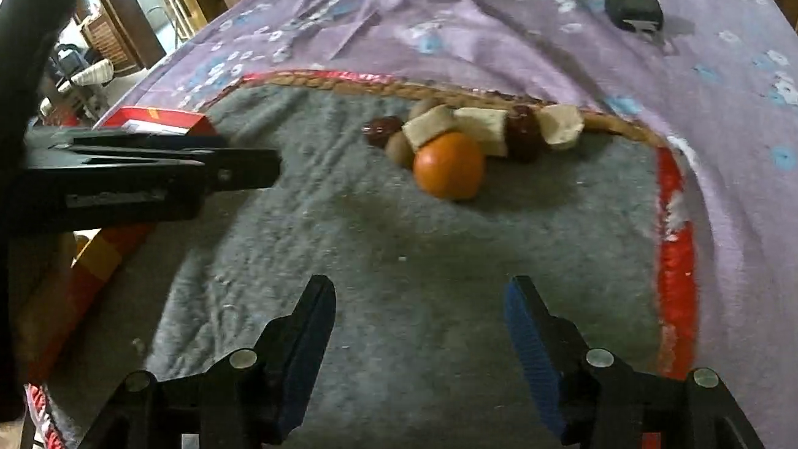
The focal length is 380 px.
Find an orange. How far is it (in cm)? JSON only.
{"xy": [449, 166], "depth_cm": 17.8}
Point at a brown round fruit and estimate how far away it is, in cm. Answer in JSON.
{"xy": [378, 131], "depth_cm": 22.4}
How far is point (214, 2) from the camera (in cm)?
189.3
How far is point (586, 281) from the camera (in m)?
0.150
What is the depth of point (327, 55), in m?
0.342
